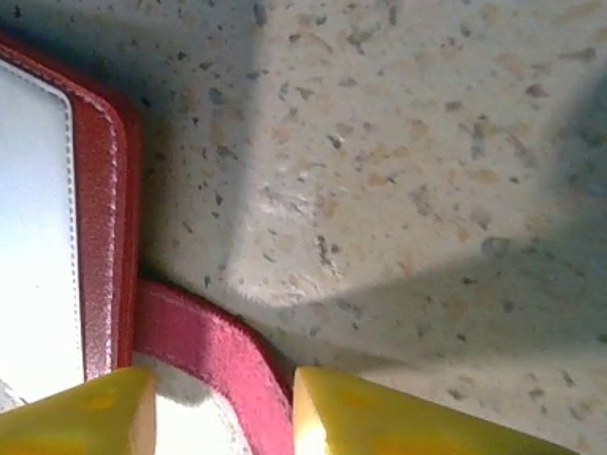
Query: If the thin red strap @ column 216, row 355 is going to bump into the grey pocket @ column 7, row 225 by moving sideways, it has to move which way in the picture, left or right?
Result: left
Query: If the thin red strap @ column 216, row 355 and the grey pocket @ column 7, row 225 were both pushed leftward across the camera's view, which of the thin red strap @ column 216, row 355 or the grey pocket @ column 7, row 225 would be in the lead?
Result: the grey pocket
